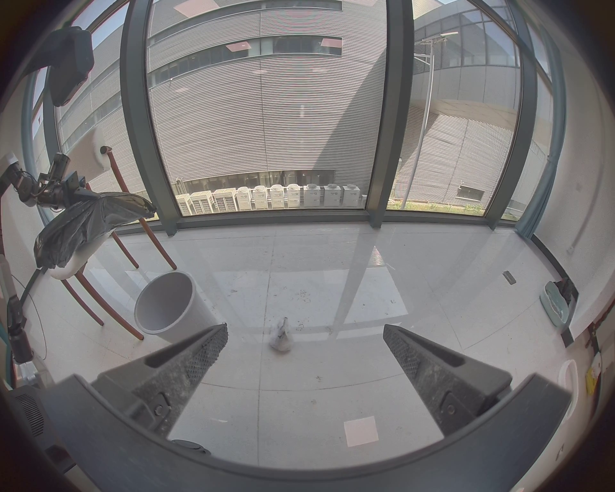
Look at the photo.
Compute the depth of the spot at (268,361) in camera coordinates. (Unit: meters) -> 0.48 m
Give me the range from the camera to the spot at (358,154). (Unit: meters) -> 0.89 m
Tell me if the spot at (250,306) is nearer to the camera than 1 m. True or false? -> True
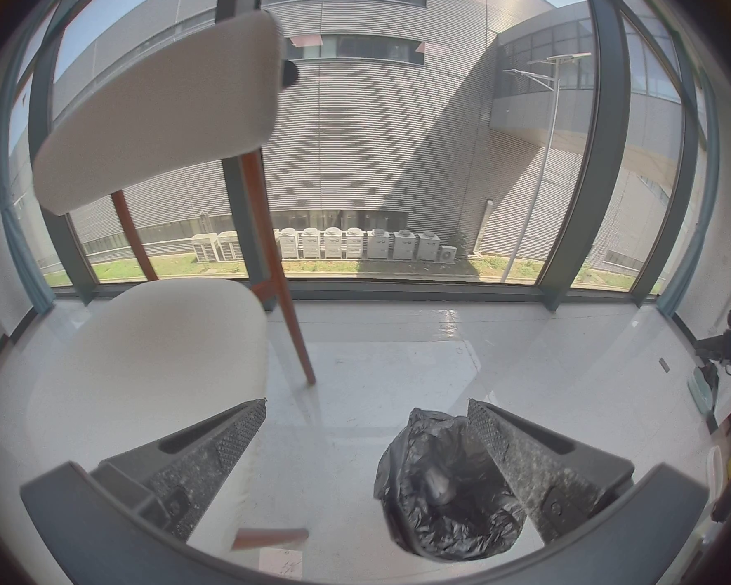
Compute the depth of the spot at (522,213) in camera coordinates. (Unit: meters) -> 0.81 m
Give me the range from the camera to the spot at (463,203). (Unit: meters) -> 0.78 m
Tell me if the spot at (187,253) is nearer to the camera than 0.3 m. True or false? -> False
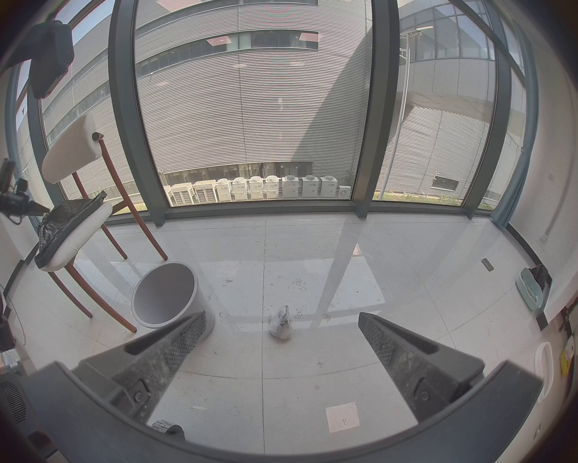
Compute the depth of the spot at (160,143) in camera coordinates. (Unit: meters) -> 0.74 m
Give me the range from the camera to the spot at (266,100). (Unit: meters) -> 0.73 m
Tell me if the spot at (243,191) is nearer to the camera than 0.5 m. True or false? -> False
